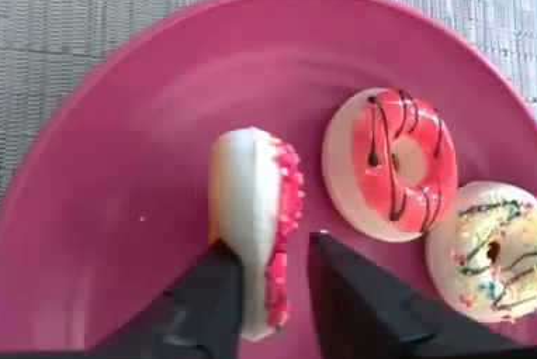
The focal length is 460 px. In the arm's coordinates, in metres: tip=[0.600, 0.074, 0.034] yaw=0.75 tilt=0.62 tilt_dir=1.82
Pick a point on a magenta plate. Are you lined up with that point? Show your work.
Magenta plate: pixel (115, 155)
Where the gripper would land, going straight down: (238, 258)
Gap right in the image ~ -0.039 m
Gap up in the image ~ 0.027 m
Image right, in the arm's axes = (cos(yaw), sin(yaw)) = (cos(0.75), sin(0.75)) = (0.732, 0.682)
Image up, in the arm's axes = (-sin(yaw), cos(yaw)) = (-0.682, 0.732)
Move = gap right * image right + gap up * image up = -0.039 * (0.732, 0.682) + 0.027 * (-0.682, 0.732) = (-0.047, -0.007) m
New position = tip + move = (0.600, 0.074) + (-0.047, -0.007) = (0.553, 0.067) m
Length of the move = sqrt((-0.047)**2 + (-0.007)**2) = 0.048 m
Lined up (within 0.02 m)? 0.048 >= 0.02, so no
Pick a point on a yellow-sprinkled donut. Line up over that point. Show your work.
Yellow-sprinkled donut: pixel (492, 252)
Where the gripper would land, going straight down: (238, 258)
Gap right in the image ~ 0.086 m
Gap up in the image ~ 0.003 m
Image right, in the arm's axes = (cos(yaw), sin(yaw)) = (cos(0.75), sin(0.75)) = (0.732, 0.682)
Image up, in the arm's axes = (-sin(yaw), cos(yaw)) = (-0.682, 0.732)
Move = gap right * image right + gap up * image up = 0.086 * (0.732, 0.682) + 0.003 * (-0.682, 0.732) = (0.061, 0.061) m
New position = tip + move = (0.600, 0.074) + (0.061, 0.061) = (0.661, 0.135) m
Length of the move = sqrt(0.061**2 + 0.061**2) = 0.086 m
Lined up to begin with (within 0.02 m)? 0.086 >= 0.02, so no
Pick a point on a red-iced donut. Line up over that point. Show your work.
Red-iced donut: pixel (388, 161)
Where the gripper would land, going straight down: (238, 258)
Gap right in the image ~ 0.040 m
Gap up in the image ~ 0.030 m
Image right, in the arm's axes = (cos(yaw), sin(yaw)) = (cos(0.75), sin(0.75)) = (0.732, 0.682)
Image up, in the arm's axes = (-sin(yaw), cos(yaw)) = (-0.682, 0.732)
Move = gap right * image right + gap up * image up = 0.040 * (0.732, 0.682) + 0.030 * (-0.682, 0.732) = (0.009, 0.049) m
New position = tip + move = (0.600, 0.074) + (0.009, 0.049) = (0.609, 0.123) m
Length of the move = sqrt(0.009**2 + 0.049**2) = 0.050 m
Lined up to begin with (within 0.02 m)? 0.050 >= 0.02, so no
